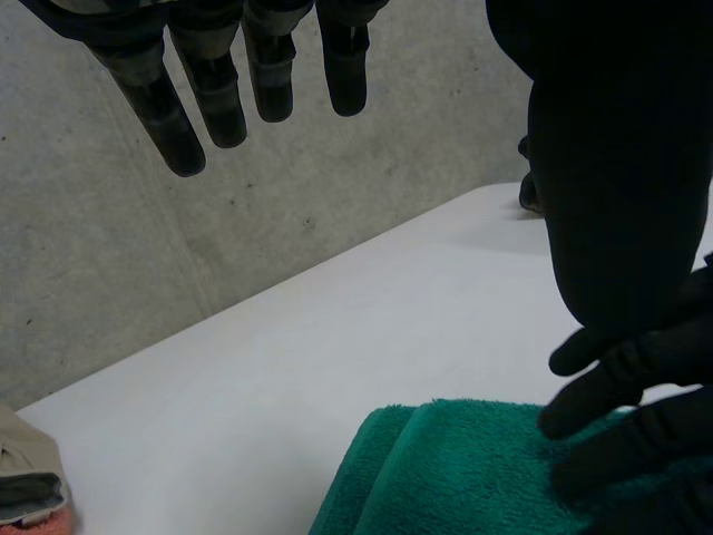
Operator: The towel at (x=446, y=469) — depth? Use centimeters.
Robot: 20.0 centimetres.
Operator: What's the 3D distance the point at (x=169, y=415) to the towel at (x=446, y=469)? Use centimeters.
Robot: 31.2 centimetres.
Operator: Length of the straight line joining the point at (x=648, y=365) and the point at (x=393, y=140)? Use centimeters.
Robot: 75.8 centimetres.
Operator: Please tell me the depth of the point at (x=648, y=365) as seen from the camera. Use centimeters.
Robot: 14.3 centimetres.
